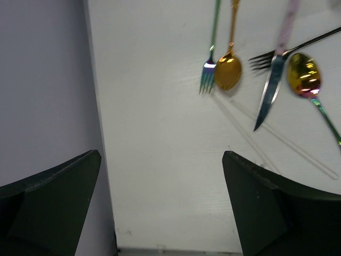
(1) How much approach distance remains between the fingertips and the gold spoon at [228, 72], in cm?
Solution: 19.1
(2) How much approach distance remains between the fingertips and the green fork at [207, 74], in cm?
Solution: 21.0
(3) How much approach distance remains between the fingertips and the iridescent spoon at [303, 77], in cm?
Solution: 15.5
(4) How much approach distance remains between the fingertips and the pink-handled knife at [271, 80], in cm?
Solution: 17.6
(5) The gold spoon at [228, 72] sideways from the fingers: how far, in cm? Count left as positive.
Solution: -9.6
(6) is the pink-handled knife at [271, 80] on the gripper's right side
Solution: Yes.
